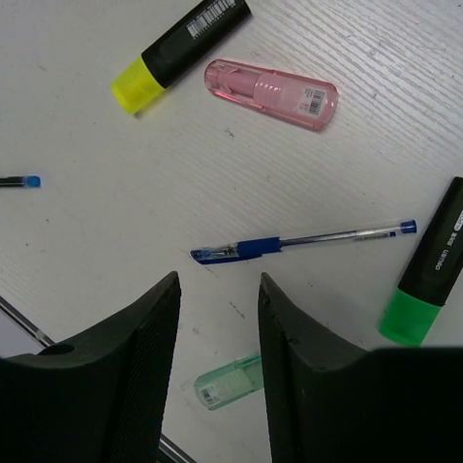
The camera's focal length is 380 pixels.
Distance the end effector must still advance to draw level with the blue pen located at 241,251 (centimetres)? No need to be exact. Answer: The blue pen located at 241,251: 8 cm.
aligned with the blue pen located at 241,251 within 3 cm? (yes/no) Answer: no
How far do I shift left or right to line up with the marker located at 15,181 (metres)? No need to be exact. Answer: It's 0.18 m to the left.
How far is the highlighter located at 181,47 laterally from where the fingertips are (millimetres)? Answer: 28 mm to the left.
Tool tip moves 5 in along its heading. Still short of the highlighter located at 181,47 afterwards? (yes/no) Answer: yes
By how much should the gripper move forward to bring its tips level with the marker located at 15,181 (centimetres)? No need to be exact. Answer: About 15 cm along the axis.
